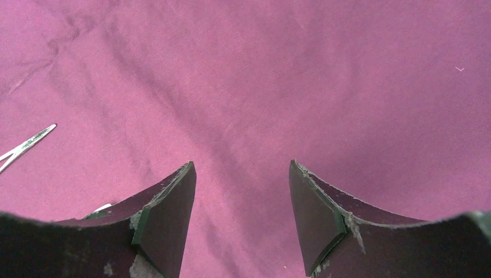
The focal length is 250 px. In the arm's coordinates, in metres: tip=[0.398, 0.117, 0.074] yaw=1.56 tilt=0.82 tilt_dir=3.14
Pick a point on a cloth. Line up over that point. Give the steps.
Cloth: pixel (239, 86)
Spot straight below the gripper: (243, 154)
Error right in the picture ≈ -0.004 m
Error up in the picture ≈ 0.057 m
Picture right, in the arm's axes = (cos(yaw), sin(yaw)) = (cos(1.56), sin(1.56)) = (0.011, 1.000)
Picture up, in the arm's axes = (-sin(yaw), cos(yaw)) = (-1.000, 0.011)
Move = error right * picture right + error up * picture up = -0.004 * (0.011, 1.000) + 0.057 * (-1.000, 0.011) = (-0.057, -0.003) m
New position = tip + move = (0.398, 0.117) + (-0.057, -0.003) = (0.341, 0.114) m
Length of the move = sqrt((-0.057)^2 + (-0.003)^2) = 0.057 m
Lined up before the move (within 0.02 m)? 0.057 >= 0.02, so no
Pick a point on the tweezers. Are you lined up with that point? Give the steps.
Tweezers: pixel (21, 149)
Spot straight below the gripper: (243, 154)
Error right in the picture ≈ -0.196 m
Error up in the picture ≈ 0.005 m
Picture right, in the arm's axes = (cos(yaw), sin(yaw)) = (cos(1.56), sin(1.56)) = (0.011, 1.000)
Picture up, in the arm's axes = (-sin(yaw), cos(yaw)) = (-1.000, 0.011)
Move = error right * picture right + error up * picture up = -0.196 * (0.011, 1.000) + 0.005 * (-1.000, 0.011) = (-0.007, -0.196) m
New position = tip + move = (0.398, 0.117) + (-0.007, -0.196) = (0.391, -0.079) m
Length of the move = sqrt((-0.007)^2 + (-0.196)^2) = 0.196 m
Lined up (within 0.02 m)? 0.196 >= 0.02, so no
